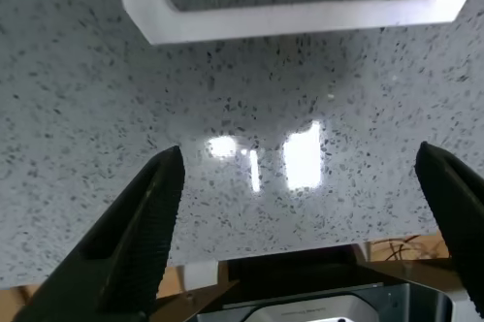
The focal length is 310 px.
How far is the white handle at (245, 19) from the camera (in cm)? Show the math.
Physical size ~ 13.4 cm
Endpoints: (133, 19), (453, 19)
Size in pixels = 453 - 133 = 320 px
Distance = focal length * physical size / size in pixels = 310 * 13.4 / 320 = 13.0 cm
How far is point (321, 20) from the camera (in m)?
0.131
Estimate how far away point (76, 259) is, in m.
0.071
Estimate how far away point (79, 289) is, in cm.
6.4
